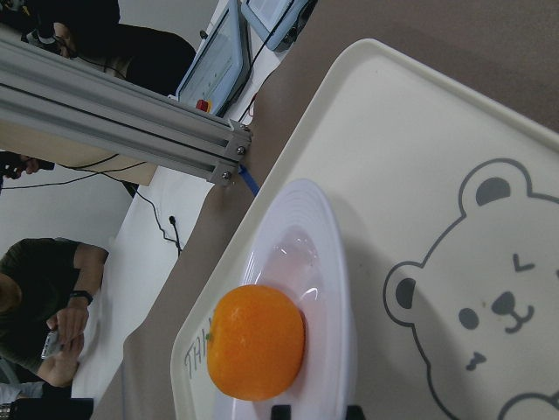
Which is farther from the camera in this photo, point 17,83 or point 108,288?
point 108,288

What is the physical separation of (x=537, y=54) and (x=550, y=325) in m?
0.130

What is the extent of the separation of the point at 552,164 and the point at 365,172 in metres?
0.116

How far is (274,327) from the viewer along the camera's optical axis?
0.185m

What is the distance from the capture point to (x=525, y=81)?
7.90 inches

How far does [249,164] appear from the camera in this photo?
0.419 m

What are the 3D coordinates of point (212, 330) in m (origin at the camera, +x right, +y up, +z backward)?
(-0.032, -0.059, -0.195)

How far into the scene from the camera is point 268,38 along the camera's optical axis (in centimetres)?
57.8

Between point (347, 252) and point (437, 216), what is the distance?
7.0 cm

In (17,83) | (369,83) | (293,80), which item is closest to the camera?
(369,83)

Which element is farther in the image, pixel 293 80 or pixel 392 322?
pixel 293 80

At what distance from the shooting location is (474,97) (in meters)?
0.210

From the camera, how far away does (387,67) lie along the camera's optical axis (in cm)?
28.4

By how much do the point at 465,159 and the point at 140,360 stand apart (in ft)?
1.664

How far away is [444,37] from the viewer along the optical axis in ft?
0.820

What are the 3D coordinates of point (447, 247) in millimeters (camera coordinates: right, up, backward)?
(88, -20, -212)

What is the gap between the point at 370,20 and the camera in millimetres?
313

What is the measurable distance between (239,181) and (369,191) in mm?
190

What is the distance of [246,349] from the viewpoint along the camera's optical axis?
179mm

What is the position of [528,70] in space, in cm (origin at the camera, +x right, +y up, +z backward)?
(12.5, 6.9, -20.1)

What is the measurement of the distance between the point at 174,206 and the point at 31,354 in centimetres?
85.1

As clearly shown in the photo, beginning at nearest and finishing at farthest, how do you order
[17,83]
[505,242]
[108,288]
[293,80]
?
[505,242], [17,83], [293,80], [108,288]

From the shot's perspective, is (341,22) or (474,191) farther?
(341,22)
